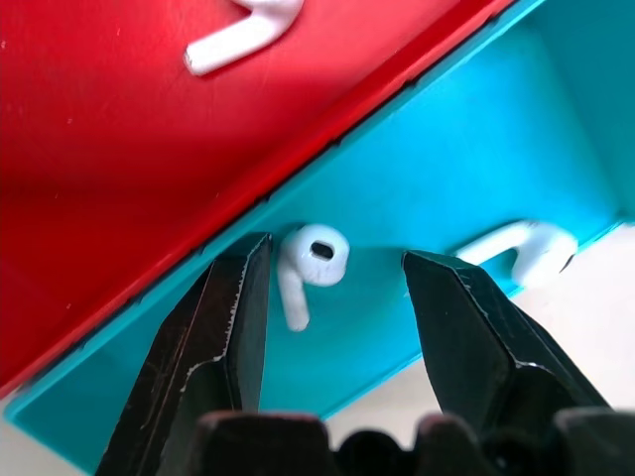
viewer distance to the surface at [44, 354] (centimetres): 7.7
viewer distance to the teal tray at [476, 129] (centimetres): 9.7
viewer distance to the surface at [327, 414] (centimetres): 11.7
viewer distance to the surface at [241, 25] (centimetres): 8.1
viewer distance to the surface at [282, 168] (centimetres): 7.0
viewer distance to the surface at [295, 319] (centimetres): 10.2
